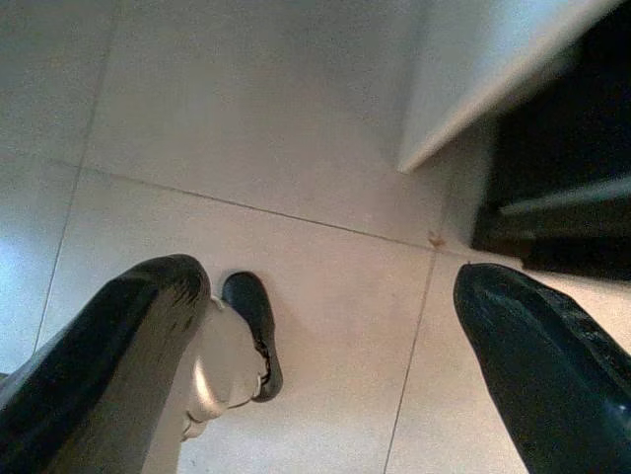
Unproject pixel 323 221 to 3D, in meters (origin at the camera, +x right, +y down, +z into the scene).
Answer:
(0.013, -0.017, 0.637)

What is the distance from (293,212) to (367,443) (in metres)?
0.386

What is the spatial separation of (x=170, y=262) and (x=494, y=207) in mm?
588

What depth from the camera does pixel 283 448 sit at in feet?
2.087

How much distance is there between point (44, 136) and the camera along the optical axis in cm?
65.8

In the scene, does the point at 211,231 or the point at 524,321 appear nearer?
the point at 524,321

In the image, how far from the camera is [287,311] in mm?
643

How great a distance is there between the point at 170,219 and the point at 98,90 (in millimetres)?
243

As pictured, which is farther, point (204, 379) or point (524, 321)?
point (204, 379)

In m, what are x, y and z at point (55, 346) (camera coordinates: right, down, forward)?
(-0.041, 0.018, 0.062)

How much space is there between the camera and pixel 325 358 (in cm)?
63.7

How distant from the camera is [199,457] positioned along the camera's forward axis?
2.106ft

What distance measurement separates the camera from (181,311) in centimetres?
8.9

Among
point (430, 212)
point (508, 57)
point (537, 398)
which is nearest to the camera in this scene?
point (537, 398)

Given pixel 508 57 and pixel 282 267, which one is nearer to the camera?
pixel 508 57

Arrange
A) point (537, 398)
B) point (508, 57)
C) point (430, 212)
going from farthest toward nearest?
point (430, 212), point (508, 57), point (537, 398)

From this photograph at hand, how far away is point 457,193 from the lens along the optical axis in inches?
24.55

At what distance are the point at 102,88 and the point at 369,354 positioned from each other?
2.002ft

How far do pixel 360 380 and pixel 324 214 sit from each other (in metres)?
0.269

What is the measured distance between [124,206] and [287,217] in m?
0.267

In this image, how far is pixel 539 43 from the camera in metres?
0.243

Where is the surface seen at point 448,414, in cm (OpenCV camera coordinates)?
(20.9, 28.7, 63.0)

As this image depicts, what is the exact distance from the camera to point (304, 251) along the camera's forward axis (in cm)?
64.0
